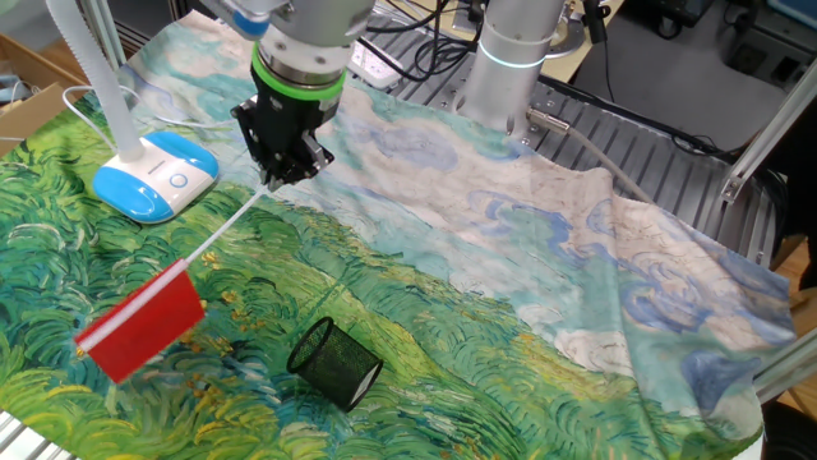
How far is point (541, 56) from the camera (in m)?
1.023
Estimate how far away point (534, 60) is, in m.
1.016
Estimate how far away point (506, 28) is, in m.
0.971
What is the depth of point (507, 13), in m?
0.954
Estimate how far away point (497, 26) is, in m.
0.982
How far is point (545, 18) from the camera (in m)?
0.949
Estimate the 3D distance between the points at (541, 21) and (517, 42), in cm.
5.3
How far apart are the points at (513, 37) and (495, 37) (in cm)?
3.4
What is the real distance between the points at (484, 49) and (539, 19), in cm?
11.9
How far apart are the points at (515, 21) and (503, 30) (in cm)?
2.7
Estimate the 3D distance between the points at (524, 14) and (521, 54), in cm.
7.4
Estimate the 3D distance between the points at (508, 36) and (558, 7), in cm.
9.0
